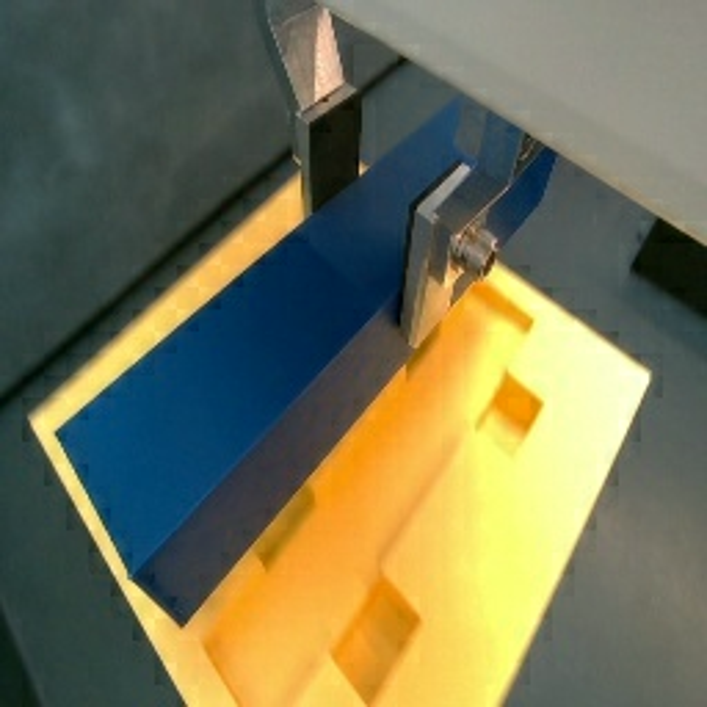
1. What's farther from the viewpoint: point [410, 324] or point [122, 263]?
It's point [122, 263].
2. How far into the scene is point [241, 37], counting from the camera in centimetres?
The camera is 36.1cm from point [241, 37].
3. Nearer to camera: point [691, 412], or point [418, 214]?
point [418, 214]
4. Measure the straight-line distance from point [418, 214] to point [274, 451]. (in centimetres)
Around 5.7cm, point to point.
